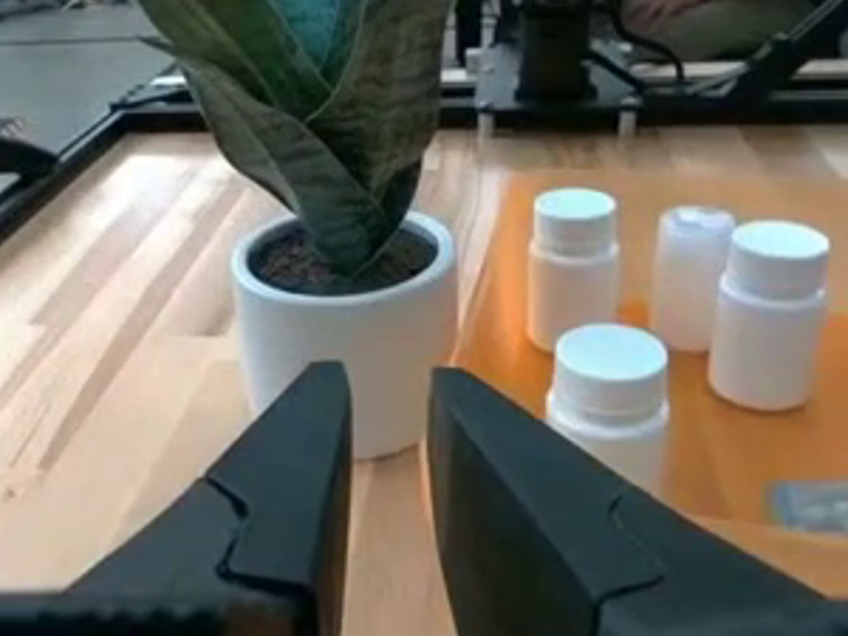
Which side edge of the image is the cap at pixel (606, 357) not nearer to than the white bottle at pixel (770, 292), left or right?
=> right
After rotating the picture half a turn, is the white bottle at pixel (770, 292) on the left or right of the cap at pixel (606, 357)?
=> left
